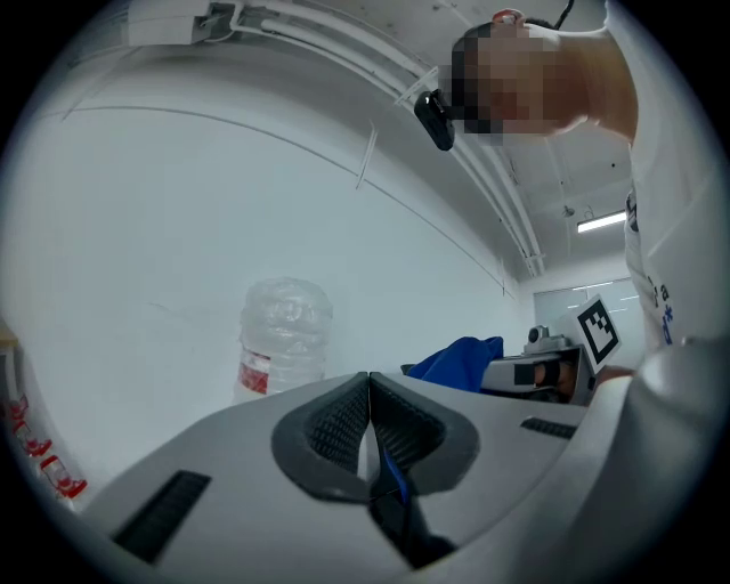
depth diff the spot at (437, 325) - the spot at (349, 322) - 34.7 cm
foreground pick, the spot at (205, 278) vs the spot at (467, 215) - the spot at (205, 278)
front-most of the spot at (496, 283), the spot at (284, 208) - the spot at (284, 208)
